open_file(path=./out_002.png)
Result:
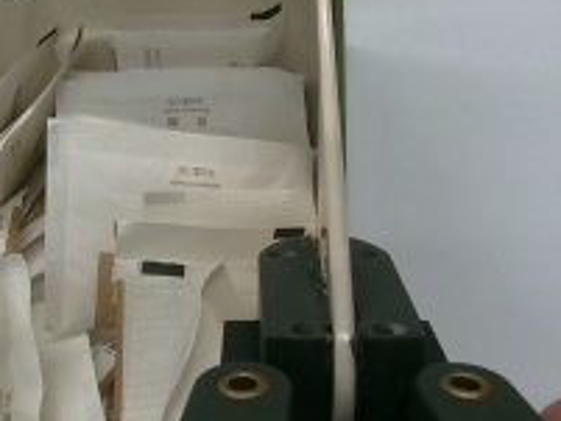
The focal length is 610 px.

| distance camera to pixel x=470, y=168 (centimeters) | 23.5 |
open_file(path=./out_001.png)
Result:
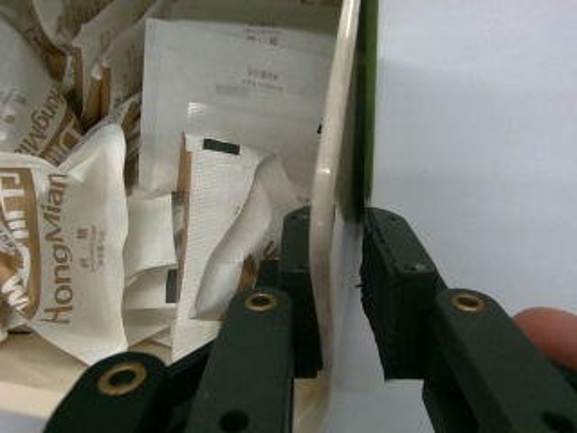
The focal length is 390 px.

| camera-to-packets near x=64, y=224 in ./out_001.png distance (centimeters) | 8.9 |
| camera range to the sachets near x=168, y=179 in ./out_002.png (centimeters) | 14.2 |
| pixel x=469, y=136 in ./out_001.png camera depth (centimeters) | 18.8 |
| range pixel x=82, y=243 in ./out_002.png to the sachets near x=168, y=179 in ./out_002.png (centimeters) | 2.5 |
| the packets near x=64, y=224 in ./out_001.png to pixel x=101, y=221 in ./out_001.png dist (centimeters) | 0.8 |
